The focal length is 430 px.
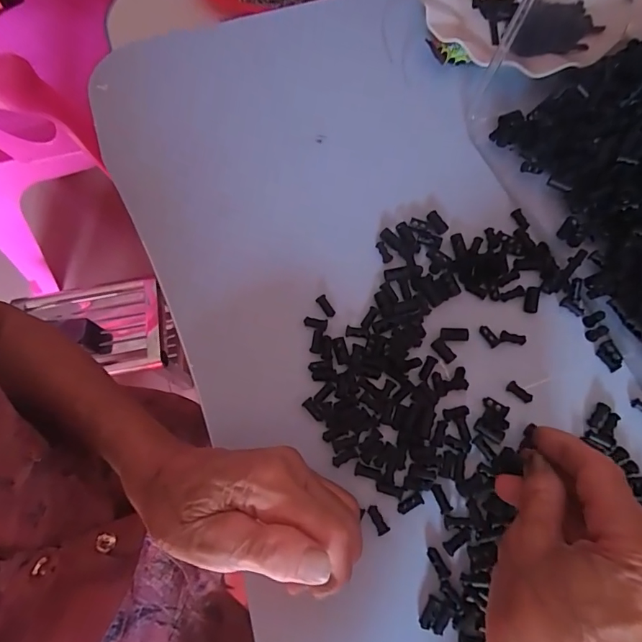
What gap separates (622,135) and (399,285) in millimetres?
202

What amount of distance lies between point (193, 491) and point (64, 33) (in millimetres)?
1135

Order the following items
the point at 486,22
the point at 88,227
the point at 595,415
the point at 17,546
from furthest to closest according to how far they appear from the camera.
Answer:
the point at 88,227 > the point at 486,22 > the point at 595,415 > the point at 17,546

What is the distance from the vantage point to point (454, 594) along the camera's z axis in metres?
0.249

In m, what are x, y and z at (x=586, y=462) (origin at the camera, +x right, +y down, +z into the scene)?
(0.129, 0.068, 0.212)

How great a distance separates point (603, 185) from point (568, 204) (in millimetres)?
27

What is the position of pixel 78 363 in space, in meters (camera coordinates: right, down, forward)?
(-0.178, 0.031, 0.322)

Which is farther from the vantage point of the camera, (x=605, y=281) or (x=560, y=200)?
(x=560, y=200)

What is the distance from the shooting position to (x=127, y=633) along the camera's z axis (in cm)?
36.4

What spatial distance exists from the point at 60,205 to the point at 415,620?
1514 millimetres

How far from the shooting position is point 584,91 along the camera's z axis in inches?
13.12

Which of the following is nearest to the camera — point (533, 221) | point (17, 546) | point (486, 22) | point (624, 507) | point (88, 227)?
point (624, 507)

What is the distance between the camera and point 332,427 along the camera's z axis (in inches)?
11.20

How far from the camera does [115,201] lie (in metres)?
1.359

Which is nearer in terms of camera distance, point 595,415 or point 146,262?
point 595,415

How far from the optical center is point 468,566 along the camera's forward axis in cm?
25.6

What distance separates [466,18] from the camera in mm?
401

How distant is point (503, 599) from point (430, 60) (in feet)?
1.317

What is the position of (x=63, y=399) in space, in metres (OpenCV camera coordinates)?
(-0.169, 0.052, 0.290)

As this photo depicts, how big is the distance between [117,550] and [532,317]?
13.59 inches

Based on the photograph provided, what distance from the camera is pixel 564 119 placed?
0.331 m

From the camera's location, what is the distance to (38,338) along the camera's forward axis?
0.327m
